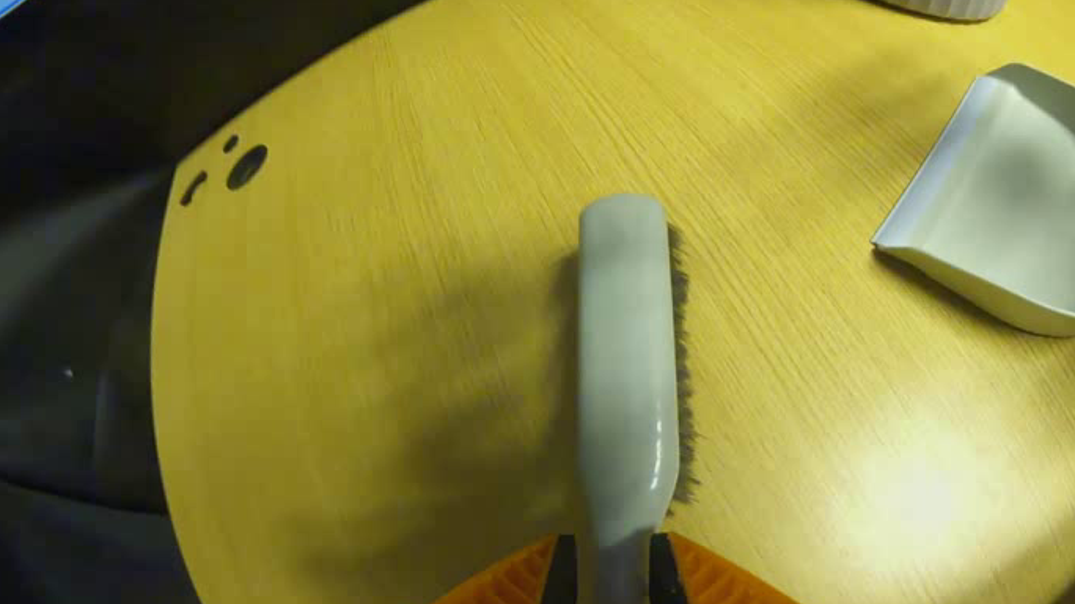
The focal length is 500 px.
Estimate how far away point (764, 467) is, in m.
0.202
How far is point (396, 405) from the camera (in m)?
0.252
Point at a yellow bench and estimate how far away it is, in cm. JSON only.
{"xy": [379, 370], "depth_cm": 26.1}
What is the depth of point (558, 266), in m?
0.258
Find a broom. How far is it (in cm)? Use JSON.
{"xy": [624, 354], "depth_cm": 18.0}
